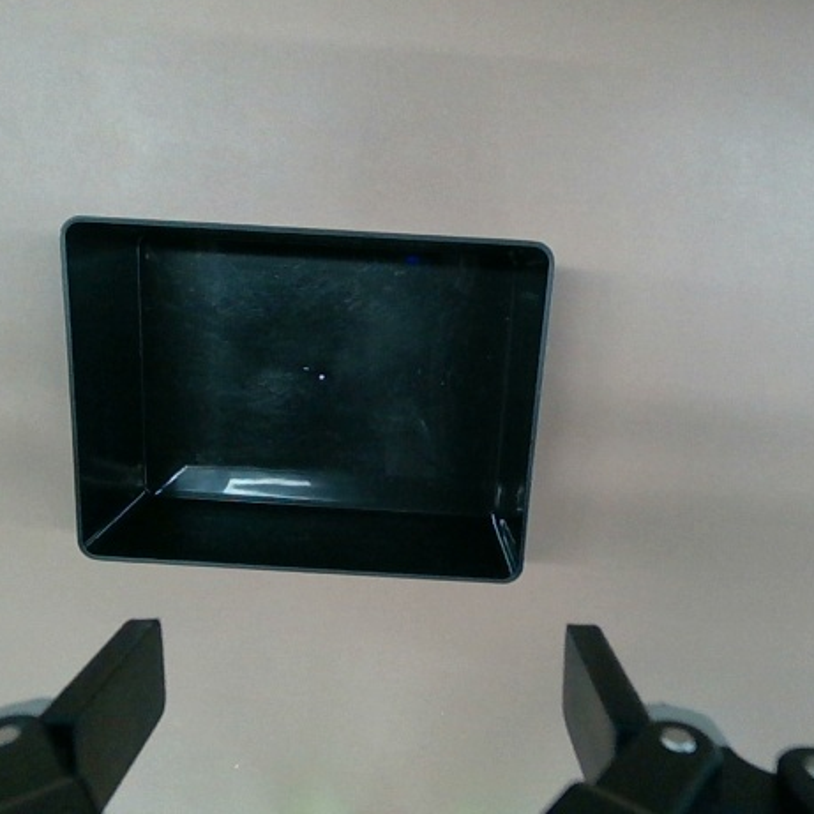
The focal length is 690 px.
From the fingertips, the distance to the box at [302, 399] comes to 41 cm.
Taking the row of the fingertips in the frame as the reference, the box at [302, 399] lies above it.
